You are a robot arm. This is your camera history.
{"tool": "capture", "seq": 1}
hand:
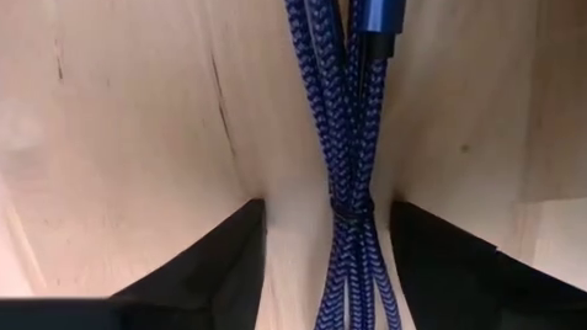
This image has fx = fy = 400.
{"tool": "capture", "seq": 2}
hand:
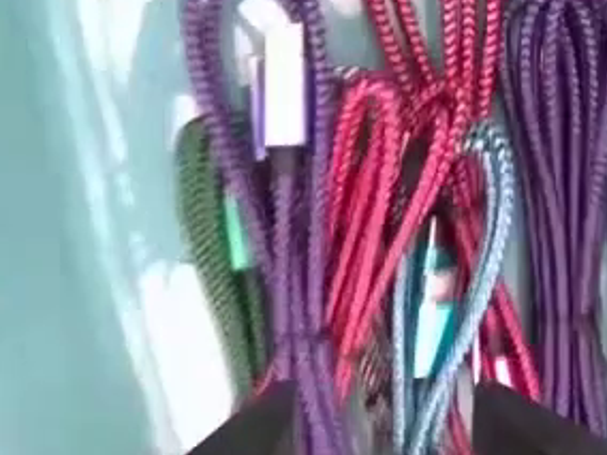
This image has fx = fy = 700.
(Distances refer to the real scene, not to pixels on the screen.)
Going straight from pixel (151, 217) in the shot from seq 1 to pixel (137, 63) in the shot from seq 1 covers 4 cm.
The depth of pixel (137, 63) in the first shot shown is 8 cm.
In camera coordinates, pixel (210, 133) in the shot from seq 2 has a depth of 16 cm.
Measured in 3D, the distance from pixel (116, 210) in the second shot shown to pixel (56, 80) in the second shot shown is 3 cm.
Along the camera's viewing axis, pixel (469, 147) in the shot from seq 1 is 8 cm out.
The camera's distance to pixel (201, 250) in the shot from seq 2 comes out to 17 cm.
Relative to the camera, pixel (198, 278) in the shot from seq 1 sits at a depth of 6 cm.
